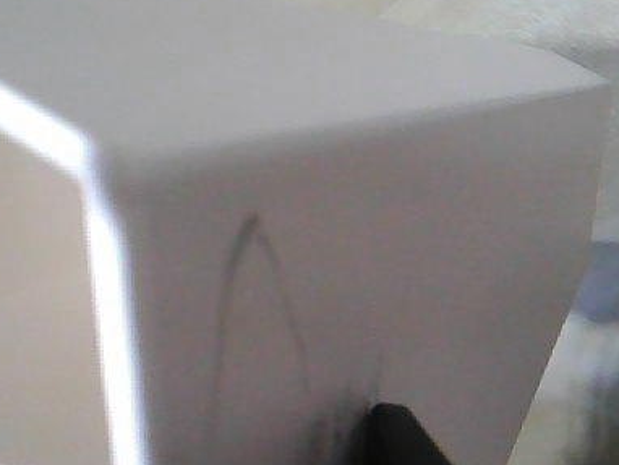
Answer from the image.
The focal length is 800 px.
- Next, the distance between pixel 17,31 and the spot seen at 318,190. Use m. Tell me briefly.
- roughly 0.035 meters
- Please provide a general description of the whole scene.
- A large, pale greyish object with flat faces fills most of the view, with a bright white strip running along its left edges. Thin dark lines forming a narrow peak appear on its front face, and a black object protrudes into view at the bottom. The surroundings are pale and out of focus.
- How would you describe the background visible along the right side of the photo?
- The background is blurred and consists of pale and grey areas, with a darker patch towards the lower right.
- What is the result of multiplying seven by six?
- Seven multiplied by six equals forty-two.
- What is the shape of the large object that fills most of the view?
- It is box-like, with flat faces that meet at fairly straight edges.
